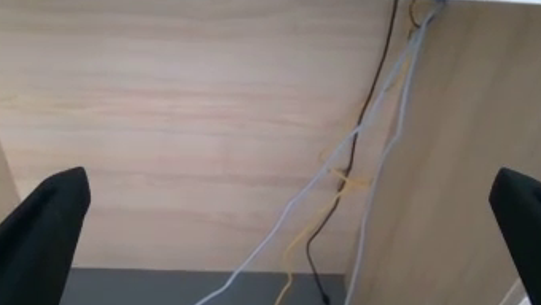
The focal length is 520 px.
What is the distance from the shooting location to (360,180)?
1.130 m

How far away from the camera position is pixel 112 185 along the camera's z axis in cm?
113.0

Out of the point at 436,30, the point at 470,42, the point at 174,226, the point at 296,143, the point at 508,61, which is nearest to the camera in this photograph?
the point at 508,61

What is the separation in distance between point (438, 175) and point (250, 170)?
419mm

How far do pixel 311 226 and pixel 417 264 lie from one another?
387mm

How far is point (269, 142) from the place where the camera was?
107.2cm

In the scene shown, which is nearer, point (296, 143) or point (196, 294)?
point (296, 143)

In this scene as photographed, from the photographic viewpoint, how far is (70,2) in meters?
0.878

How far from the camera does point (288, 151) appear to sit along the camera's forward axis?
1089 millimetres

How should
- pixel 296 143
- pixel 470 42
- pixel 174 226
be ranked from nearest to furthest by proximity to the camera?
pixel 470 42
pixel 296 143
pixel 174 226

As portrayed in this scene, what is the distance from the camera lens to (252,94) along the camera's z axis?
100.0cm

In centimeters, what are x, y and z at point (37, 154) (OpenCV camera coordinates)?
(-46.3, 0.7, 107.0)

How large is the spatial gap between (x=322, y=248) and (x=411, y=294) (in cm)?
39.6

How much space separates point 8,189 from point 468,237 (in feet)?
2.874

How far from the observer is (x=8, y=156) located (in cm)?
107.1

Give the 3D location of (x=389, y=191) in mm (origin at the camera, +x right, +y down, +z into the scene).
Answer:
(226, 77, 1023)

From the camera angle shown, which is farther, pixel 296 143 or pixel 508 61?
pixel 296 143

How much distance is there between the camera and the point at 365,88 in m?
0.996

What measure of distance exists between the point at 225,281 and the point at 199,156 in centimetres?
37.6

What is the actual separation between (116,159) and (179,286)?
379 millimetres

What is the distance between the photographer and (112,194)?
3.766ft

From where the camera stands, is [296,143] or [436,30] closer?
[436,30]

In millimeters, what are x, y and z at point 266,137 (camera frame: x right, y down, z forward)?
(-6, -26, 1063)
